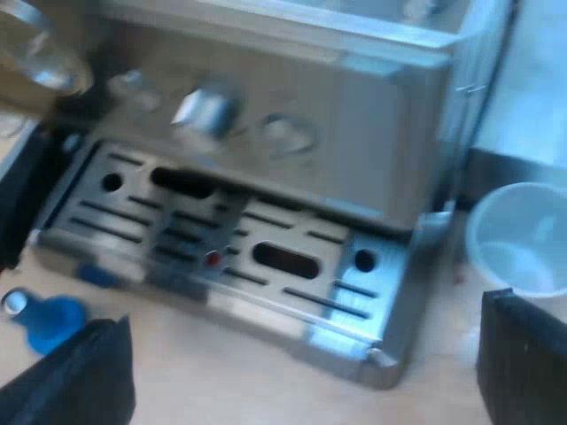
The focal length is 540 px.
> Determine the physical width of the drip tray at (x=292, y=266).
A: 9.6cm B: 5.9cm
A
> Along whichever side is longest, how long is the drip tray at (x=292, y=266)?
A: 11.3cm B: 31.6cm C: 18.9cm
B
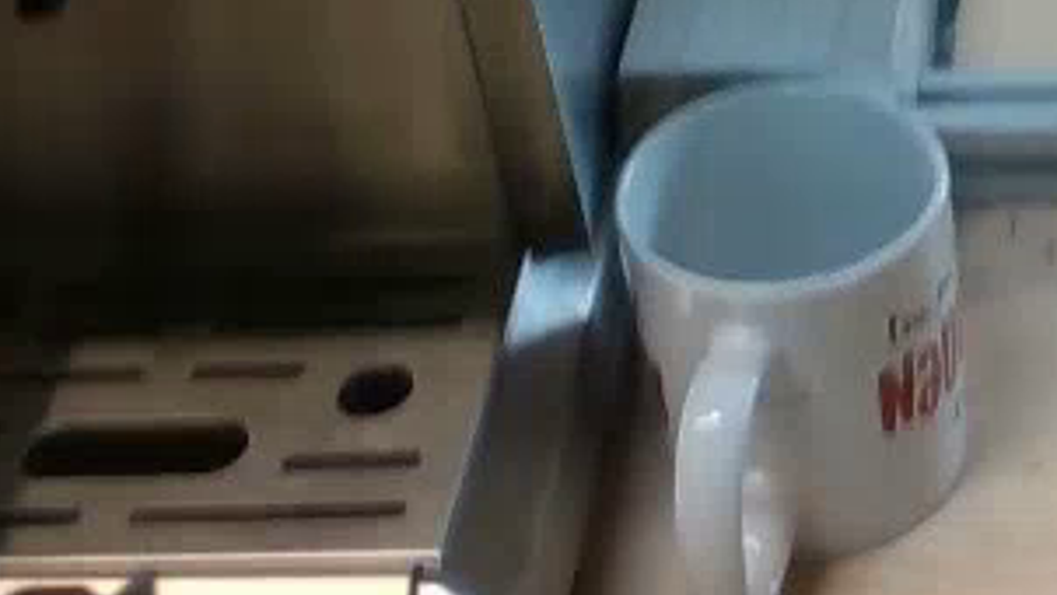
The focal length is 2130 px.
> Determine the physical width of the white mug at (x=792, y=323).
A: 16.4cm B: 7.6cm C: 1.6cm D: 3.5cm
B
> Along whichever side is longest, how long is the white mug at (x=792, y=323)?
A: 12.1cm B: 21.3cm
A
